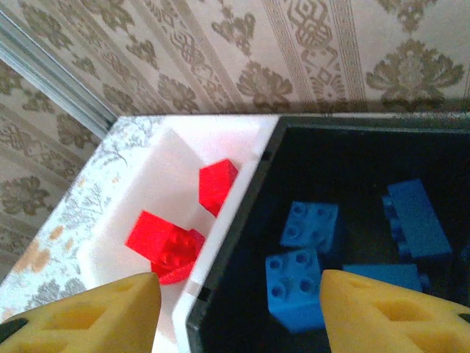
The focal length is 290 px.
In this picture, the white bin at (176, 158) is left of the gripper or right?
Should be left.
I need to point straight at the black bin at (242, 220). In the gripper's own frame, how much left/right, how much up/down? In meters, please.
It's 0.003 m right and 0.021 m down in the gripper's frame.
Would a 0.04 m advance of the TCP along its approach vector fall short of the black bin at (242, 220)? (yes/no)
Yes.
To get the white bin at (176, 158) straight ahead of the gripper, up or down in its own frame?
In the gripper's frame, pointing straight at the white bin at (176, 158) requires the gripper to move down.
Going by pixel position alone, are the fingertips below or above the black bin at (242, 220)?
The fingertips appear below the black bin at (242, 220) in the frame.
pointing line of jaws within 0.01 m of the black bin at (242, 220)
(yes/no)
No.
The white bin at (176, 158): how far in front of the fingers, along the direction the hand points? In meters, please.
Looks like 0.180 m.
